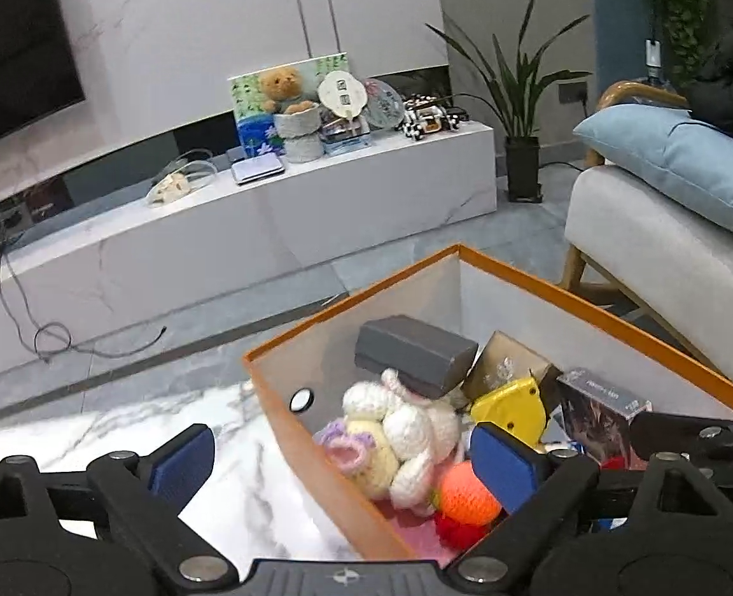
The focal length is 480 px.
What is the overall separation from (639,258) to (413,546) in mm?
640

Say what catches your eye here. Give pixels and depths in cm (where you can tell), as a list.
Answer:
- marble table [90,452]
- yellow tape measure [509,404]: 31.6 cm
- orange ball [465,496]: 26.0 cm
- grey box [414,347]: 31.9 cm
- white crochet bunny [408,433]: 27.6 cm
- orange-rimmed box [599,307]

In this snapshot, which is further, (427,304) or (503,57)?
(503,57)

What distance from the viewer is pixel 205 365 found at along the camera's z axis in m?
1.148

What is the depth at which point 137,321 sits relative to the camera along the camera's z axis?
1.337 metres

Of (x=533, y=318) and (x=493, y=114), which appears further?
(x=493, y=114)

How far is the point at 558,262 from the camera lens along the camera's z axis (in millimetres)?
1292

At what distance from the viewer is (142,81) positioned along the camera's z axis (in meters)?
1.231

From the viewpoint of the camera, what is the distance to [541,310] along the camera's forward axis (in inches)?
13.98

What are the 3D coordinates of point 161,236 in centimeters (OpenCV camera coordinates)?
(-57.5, -17.8, 124.7)

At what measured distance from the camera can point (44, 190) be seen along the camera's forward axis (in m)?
1.274

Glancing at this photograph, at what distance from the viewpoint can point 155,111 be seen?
4.253 ft

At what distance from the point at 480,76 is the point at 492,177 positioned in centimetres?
42.5

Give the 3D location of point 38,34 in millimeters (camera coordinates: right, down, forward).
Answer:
(-914, -764, 951)

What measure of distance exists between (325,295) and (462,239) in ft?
1.576

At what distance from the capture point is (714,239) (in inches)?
21.68

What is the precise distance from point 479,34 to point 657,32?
0.998m

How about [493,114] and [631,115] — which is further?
[493,114]
